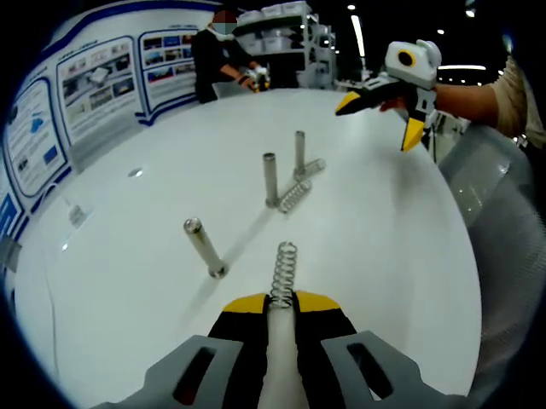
From the image, the width of the small silver coil spring at [281, 293] is estimated at 0.6 inches.
From the small silver coil spring at [281, 293] to the bare metal pin at [194, 227] it is 3.0 inches.
In the depth comparison of the small silver coil spring at [281, 293] and the bare metal pin at [194, 227], the closer one is the bare metal pin.
